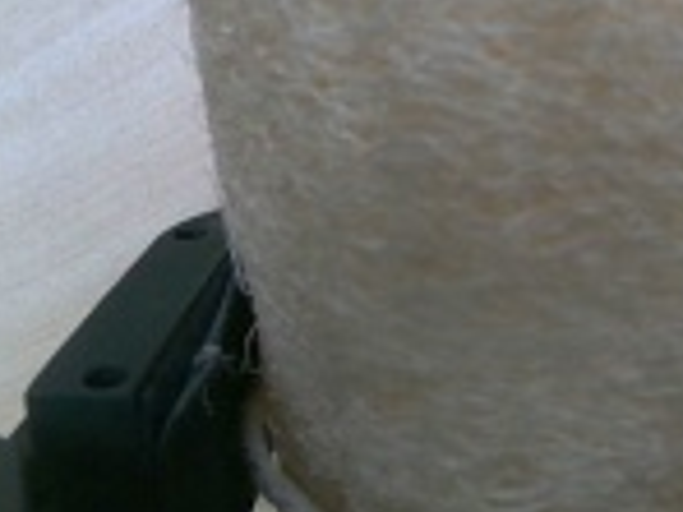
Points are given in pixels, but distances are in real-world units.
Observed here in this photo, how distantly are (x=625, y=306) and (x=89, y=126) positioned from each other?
0.161 m

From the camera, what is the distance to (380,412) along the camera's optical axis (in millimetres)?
59

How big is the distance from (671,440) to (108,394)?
0.036 meters

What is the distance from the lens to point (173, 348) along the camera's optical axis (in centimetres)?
7.5

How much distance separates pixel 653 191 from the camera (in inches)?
1.89

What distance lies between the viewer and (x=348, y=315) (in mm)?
57

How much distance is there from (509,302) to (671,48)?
16 mm

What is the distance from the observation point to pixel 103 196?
198mm

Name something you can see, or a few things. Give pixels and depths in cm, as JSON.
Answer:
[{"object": "loofah sponge", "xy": [588, 186], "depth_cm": 4.8}]

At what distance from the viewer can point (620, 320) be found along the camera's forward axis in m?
0.051

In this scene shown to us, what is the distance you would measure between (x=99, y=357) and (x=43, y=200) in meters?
0.132

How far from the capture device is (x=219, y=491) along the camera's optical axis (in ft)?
0.264

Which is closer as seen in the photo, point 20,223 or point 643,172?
point 643,172

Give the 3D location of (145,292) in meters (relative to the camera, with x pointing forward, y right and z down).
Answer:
(0.082, -0.015, 0.003)

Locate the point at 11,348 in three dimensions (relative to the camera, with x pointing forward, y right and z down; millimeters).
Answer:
(200, -61, 17)

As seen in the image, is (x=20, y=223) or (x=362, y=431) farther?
(x=20, y=223)

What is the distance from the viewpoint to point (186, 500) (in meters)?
0.074
